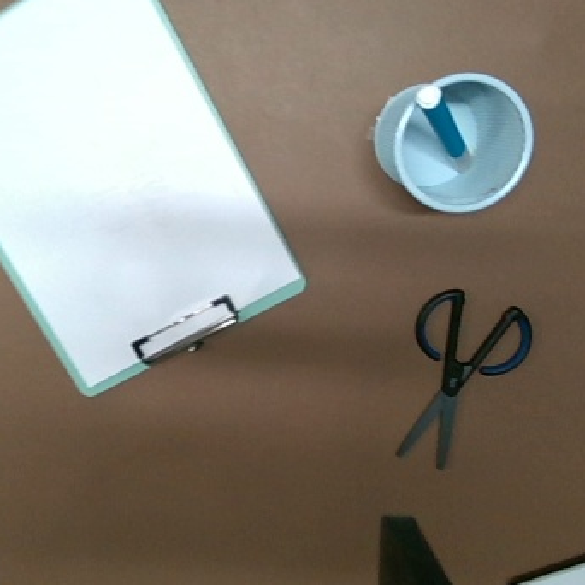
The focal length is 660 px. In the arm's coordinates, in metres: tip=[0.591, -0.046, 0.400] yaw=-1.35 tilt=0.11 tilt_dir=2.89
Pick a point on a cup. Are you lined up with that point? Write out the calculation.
Cup: pixel (491, 115)
Spot straight below the gripper: (241, 259)
Offset right in the picture ≈ 0.181 m
Offset up in the picture ≈ 0.113 m
Picture right, in the arm's axes = (cos(yaw), sin(yaw)) = (cos(-1.35), sin(-1.35)) = (0.219, -0.976)
Picture up, in the arm's axes = (-sin(yaw), cos(yaw)) = (0.976, 0.219)
Move = offset right × picture right + offset up × picture up = 0.181 × (0.219, -0.976) + 0.113 × (0.976, 0.219) = (0.150, -0.152) m
New position = tip + move = (0.591, -0.046) + (0.150, -0.152) = (0.741, -0.198) m
Distance to move = √(0.150² + (-0.152)²) = 0.214 m
Lined up (within 0.02 m)? 0.214 ≥ 0.02, so no
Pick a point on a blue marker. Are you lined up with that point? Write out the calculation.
Blue marker: pixel (430, 98)
Spot straight below the gripper: (241, 259)
Offset right in the picture ≈ 0.121 m
Offset up in the picture ≈ 0.122 m
Picture right, in the arm's axes = (cos(yaw), sin(yaw)) = (cos(-1.35), sin(-1.35)) = (0.219, -0.976)
Picture up, in the arm's axes = (-sin(yaw), cos(yaw)) = (0.976, 0.219)
Move = offset right × picture right + offset up × picture up = 0.121 × (0.219, -0.976) + 0.122 × (0.976, 0.219) = (0.146, -0.091) m
New position = tip + move = (0.591, -0.046) + (0.146, -0.091) = (0.737, -0.137) m
Distance to move = √(0.146² + (-0.091)²) = 0.172 m
Lined up (within 0.02 m)? 0.172 ≥ 0.02, so no
